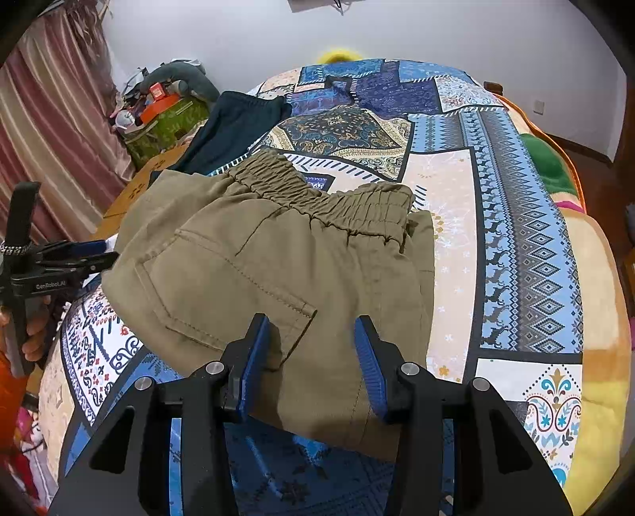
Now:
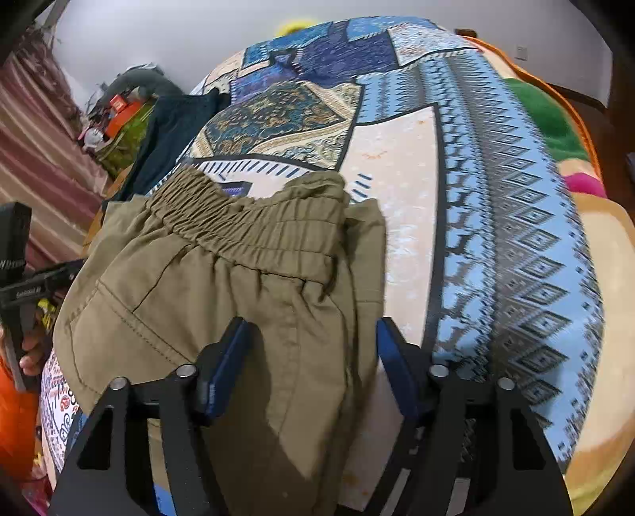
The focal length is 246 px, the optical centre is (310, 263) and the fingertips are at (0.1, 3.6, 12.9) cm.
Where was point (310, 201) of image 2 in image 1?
[390, 193]
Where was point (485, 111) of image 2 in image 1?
[506, 161]
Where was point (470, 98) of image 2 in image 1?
[496, 149]
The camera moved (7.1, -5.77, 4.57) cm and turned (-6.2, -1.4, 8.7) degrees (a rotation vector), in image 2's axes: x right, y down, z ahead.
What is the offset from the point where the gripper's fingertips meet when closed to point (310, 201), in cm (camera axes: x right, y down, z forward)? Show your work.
Same point in image 1: (390, 193)
Lens distortion: too large to triangulate
Depth by eye ≈ 14.8 cm
Right of the camera = (x - centre x) × depth / focal length = (310 - 310) × 14.8 / 246 = 0.0 cm
Down from the camera = (y - centre y) × depth / focal length = (201 - 263) × 14.8 / 246 = -3.7 cm
Offset = (right, down, depth) - fingertips = (0.0, -3.7, 14.8) - (0.1, 3.6, 12.9) = (-0.1, -7.3, 1.9) cm
Between the fingers? no
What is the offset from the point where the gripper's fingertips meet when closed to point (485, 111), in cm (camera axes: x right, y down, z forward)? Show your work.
Same point in image 1: (506, 161)
Lens distortion: too large to triangulate
Depth by eye ≈ 13.9 cm
Right of the camera ≈ 15.0 cm
Down from the camera ≈ -13.1 cm
Offset = (right, down, depth) - fingertips = (15.0, -13.1, 13.9) - (0.1, 3.6, 12.9) = (14.9, -16.7, 1.0) cm
Between the fingers? no
